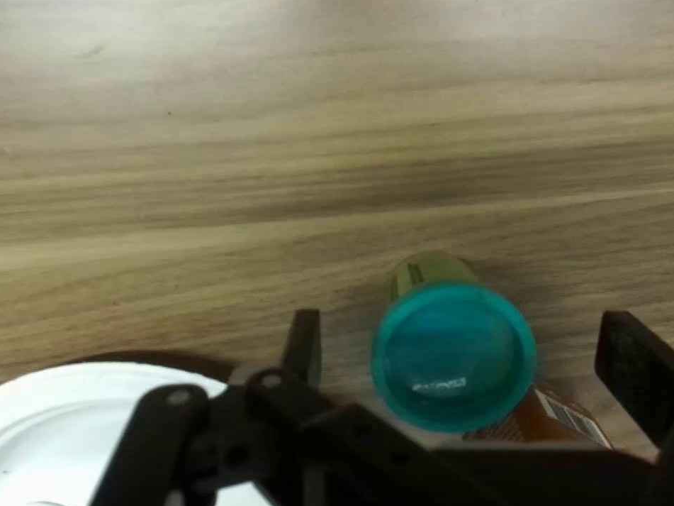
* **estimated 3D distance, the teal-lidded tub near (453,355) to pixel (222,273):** 99 millimeters
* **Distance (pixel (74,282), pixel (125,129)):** 67 millimeters
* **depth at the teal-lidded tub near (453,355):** 163 millimeters
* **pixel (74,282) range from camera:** 217 millimeters
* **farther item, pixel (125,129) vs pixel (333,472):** pixel (125,129)
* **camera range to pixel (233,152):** 197 millimeters
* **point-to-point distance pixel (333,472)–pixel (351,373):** 135 millimeters
